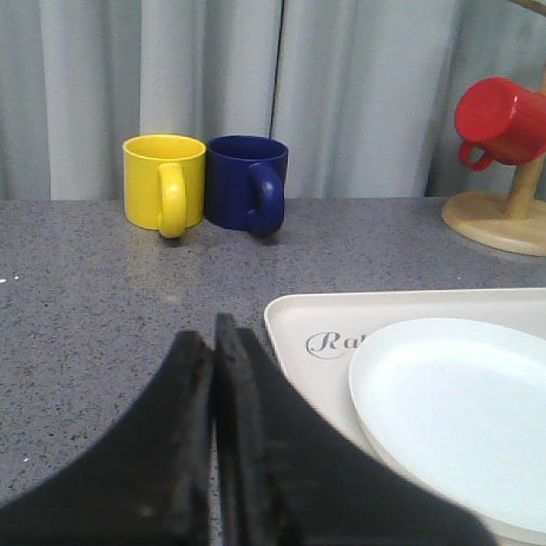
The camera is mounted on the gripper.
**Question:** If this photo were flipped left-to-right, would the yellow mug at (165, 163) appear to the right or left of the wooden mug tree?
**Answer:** right

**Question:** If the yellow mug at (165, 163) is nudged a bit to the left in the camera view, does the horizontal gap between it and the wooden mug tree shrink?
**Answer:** no

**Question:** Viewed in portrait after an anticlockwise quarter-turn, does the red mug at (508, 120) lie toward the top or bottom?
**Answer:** top

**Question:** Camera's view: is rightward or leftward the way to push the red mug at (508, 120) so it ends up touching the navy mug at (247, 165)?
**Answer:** leftward

